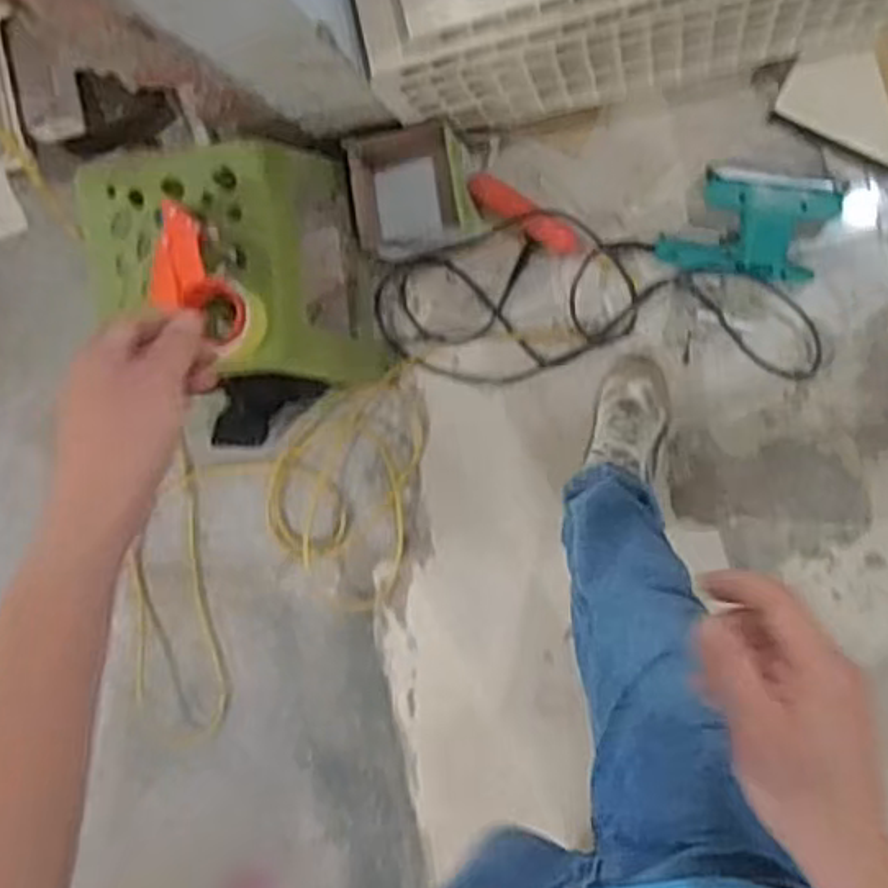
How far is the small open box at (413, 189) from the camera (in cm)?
129.3
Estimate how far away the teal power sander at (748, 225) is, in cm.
126.6
